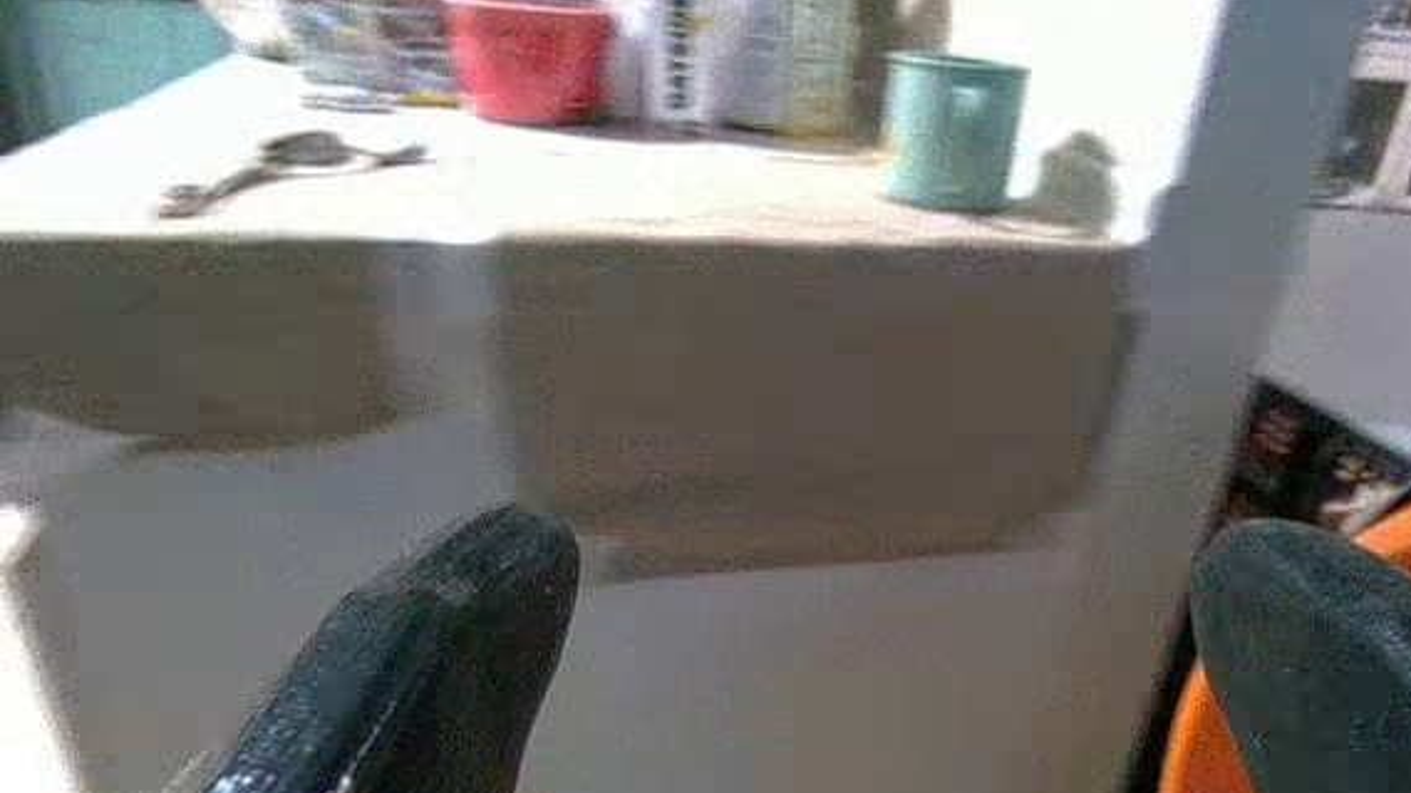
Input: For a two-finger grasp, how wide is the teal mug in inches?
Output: Somewhere near 2.8 inches.
